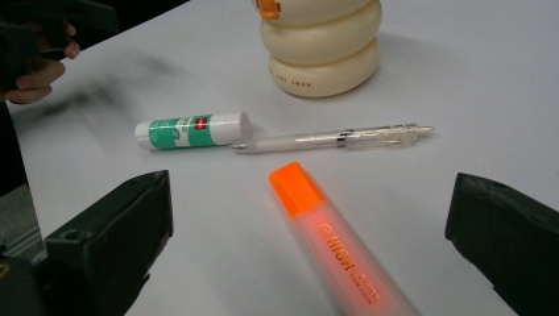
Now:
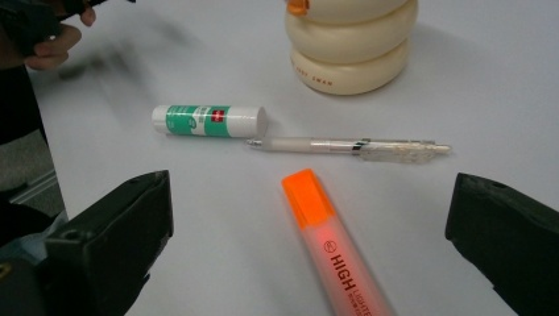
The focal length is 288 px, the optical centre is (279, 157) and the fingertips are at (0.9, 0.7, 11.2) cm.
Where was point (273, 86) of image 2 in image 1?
[255, 97]
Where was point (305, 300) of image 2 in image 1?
[304, 292]
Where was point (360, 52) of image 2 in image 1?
[333, 50]
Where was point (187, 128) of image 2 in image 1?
[171, 140]
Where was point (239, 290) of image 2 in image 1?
[232, 291]
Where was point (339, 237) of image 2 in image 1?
[333, 221]
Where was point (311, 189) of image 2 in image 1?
[300, 178]
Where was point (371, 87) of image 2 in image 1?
[348, 86]
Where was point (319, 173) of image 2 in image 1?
[307, 166]
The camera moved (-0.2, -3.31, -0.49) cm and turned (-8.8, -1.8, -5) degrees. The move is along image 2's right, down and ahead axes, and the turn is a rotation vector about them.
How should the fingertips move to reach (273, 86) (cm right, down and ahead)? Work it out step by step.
In image 1: (255, 97)
Lens distortion: small
Without the rotation = (255, 97) rotated by (8.8, 1.8, 5) degrees = (271, 48)
Disparity in y = 48 − 86 = -38 px
Pixels from centre = 48 − 157 = -109 px
Depth = (focal length × move down − pixels from centre × move ahead) ÷ disparity = (288 × (-3.31) − (-109) × (-0.49)) ÷ (-38) = (-953.28 − 53.41) ÷ (-38) = -1006.69 ÷ (-38) = 26.5 cm
Right of the camera ≈ -0.5 cm
Down from the camera ≈ -6.7 cm
Offset = (right, down, depth) − fingertips = (-0.5, -6.7, 26.5) − (0.9, 0.7, 11.2) = (-1.4, -7.4, 15.3) cm
Would closing now pinch that exact spot? no
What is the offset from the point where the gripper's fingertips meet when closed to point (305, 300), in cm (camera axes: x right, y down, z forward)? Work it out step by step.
In image 1: (304, 292)
Lens distortion: small
Without the rotation = (304, 292) rotated by (8.8, 1.8, 5) degrees = (302, 244)
Disparity in y = 244 − 300 = -56 px
Pixels from centre = 244 − 157 = 87 px
Depth = (focal length × move down − pixels from centre × move ahead) ÷ disparity = (288 × (-3.31) − 87 × (-0.49)) ÷ (-56) = (-953.28 − (-42.63)) ÷ (-56) = -910.65 ÷ (-56) = 16.3 cm
Right of the camera = (x − centre x) × depth ÷ focal length = (305 − 279) × 16.3 ÷ 288 = 1.5 cm
Down from the camera = (y − centre y) × depth ÷ focal length = (300 − 157) × 16.3 ÷ 288 = 8.1 cm
Offset = (right, down, depth) − fingertips = (1.5, 8.1, 16.3) − (0.9, 0.7, 11.2) = (0.6, 7.4, 5.1) cm
Would closing now pinch that exact spot? no
